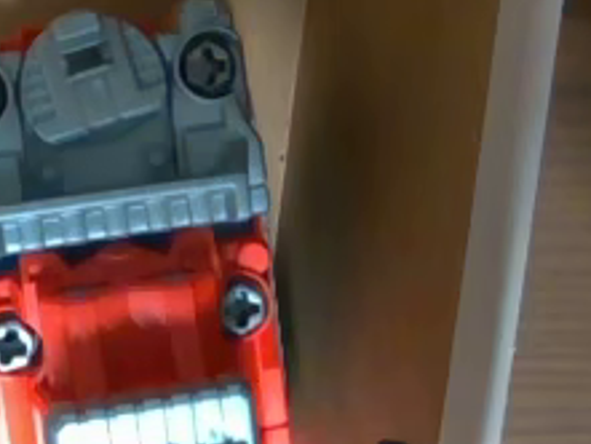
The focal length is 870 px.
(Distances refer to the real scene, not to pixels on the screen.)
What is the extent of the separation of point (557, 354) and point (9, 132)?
161 mm

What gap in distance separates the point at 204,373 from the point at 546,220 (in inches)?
4.86

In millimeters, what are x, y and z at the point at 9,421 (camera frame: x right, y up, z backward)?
(-48, -33, -139)

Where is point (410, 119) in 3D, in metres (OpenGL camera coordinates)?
(0.018, 0.017, -0.147)

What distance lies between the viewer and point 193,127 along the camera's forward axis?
147 mm

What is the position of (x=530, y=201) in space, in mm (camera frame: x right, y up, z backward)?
(30, 3, -121)

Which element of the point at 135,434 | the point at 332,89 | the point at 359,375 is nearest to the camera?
the point at 135,434

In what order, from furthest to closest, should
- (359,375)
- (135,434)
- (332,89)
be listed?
(332,89)
(359,375)
(135,434)

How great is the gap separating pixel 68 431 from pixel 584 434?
161mm

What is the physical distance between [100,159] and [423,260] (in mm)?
54

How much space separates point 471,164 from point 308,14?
9.6 cm

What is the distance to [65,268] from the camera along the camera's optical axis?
0.140 metres

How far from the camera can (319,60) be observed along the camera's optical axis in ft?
0.643

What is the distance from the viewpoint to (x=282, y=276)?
20.8 centimetres

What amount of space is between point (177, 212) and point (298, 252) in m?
0.059

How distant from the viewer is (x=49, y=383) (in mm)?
139

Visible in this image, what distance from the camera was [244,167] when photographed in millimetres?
149

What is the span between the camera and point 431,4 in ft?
0.467

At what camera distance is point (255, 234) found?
0.496 ft

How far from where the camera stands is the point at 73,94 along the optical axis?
0.140 m

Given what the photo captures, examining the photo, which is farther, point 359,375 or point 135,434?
point 359,375
